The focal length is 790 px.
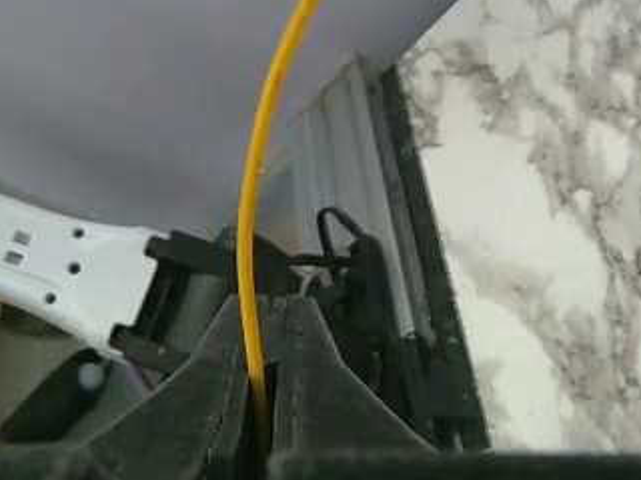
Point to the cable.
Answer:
[287,43]

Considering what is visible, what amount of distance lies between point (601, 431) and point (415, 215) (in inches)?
7.94

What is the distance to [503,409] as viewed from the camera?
38.1cm

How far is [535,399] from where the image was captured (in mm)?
369

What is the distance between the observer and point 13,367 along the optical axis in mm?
2489

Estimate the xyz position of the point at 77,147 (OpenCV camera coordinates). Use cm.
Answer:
(-21.7, -8.3, 69.5)

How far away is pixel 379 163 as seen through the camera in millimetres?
559

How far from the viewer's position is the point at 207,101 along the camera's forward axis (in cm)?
66.9

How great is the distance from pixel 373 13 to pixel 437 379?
1.041ft

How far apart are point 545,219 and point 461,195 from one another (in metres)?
0.072

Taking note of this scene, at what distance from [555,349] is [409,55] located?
289 mm

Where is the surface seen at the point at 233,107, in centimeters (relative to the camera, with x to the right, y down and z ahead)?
(-7.5, -11.5, 67.4)

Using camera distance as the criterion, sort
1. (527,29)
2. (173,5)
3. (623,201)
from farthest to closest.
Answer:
(173,5)
(527,29)
(623,201)

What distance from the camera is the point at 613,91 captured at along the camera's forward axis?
405 millimetres

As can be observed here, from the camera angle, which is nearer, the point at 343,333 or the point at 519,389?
the point at 519,389

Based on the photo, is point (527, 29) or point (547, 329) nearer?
point (547, 329)

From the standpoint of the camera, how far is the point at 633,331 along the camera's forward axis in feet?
1.116

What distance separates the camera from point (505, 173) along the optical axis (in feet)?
1.466
